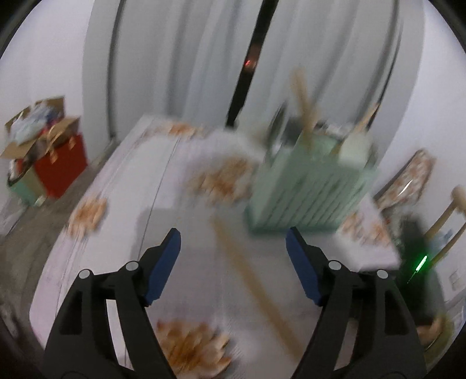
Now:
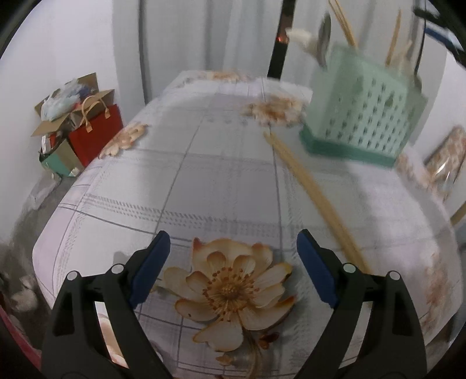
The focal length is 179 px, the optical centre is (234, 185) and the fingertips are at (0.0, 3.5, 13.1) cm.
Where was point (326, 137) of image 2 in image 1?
[267, 220]
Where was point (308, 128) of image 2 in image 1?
[252, 211]
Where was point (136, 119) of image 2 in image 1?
[96, 188]
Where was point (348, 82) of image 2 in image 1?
[293, 177]
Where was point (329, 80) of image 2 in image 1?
[274, 175]
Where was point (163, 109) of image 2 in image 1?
[122, 176]
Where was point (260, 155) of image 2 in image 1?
[205, 245]
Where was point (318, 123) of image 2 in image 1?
[260, 210]
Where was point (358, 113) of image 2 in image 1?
[301, 198]
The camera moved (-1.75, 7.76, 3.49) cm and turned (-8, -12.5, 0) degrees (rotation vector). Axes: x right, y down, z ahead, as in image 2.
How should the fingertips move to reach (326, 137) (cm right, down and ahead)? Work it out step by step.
Same point in image 1: (267, 220)
Lens distortion: too large to triangulate
Estimated depth ≈ 19.7 cm
Right of the camera ≈ 11.5 cm
Down from the camera ≈ -5.9 cm
From the fingertips = (right, down, depth) − fingertips = (11.5, -5.9, 19.7) − (0.0, 3.5, 13.1) = (11.5, -9.4, 6.6) cm
Between the fingers? no
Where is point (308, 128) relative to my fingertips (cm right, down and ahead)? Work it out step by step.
Same point in image 1: (252, 211)
Lens distortion: too large to triangulate
Estimated depth ≈ 21.7 cm
Right of the camera ≈ 10.0 cm
Down from the camera ≈ -7.6 cm
From the fingertips = (right, down, depth) − fingertips = (10.0, -7.6, 21.7) − (0.0, 3.5, 13.1) = (10.0, -11.1, 8.6) cm
Between the fingers? no
